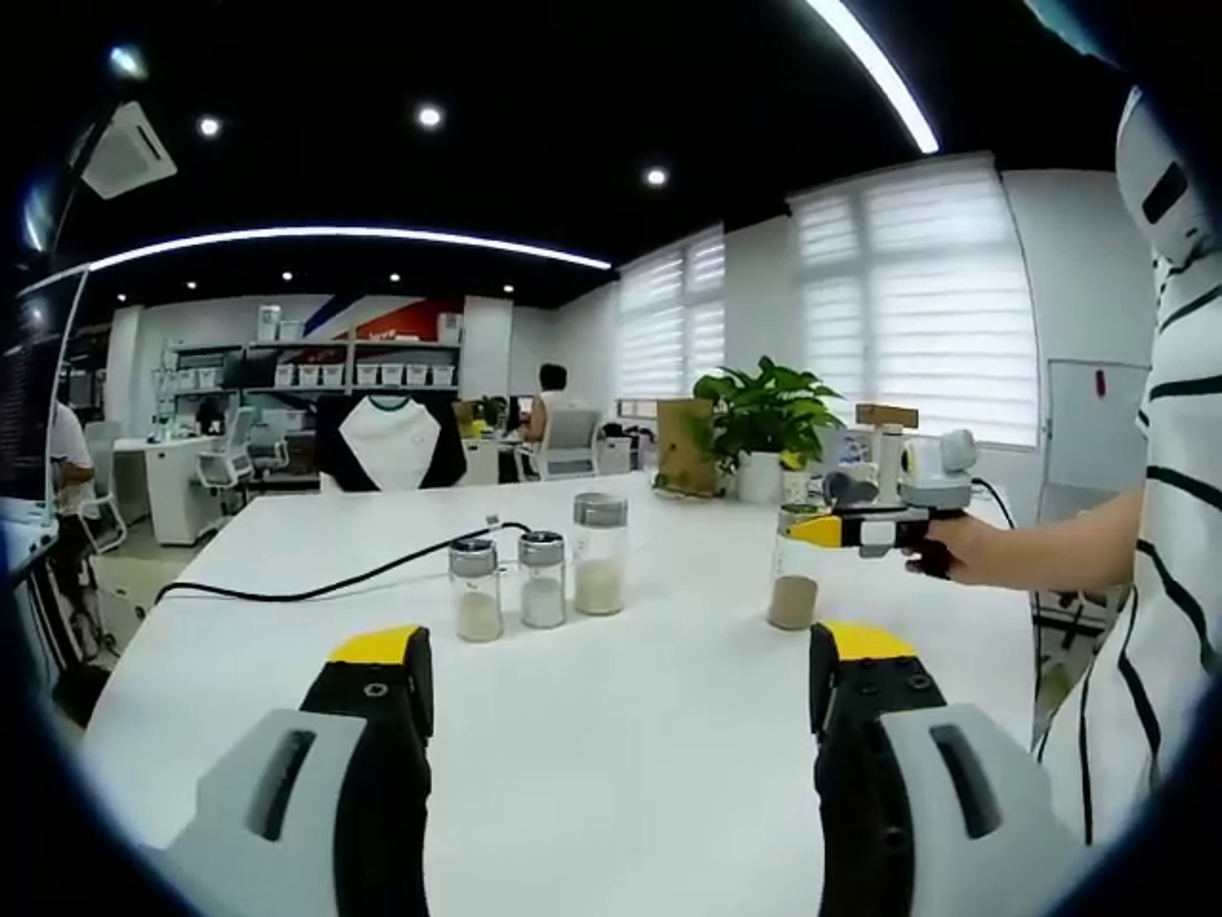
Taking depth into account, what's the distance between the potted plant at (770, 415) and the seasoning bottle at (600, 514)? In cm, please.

Looks like 63.0 cm.

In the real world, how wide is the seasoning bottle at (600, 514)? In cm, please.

I'd put it at 5.0 cm.

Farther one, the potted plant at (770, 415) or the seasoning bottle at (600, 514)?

The potted plant, by depth.

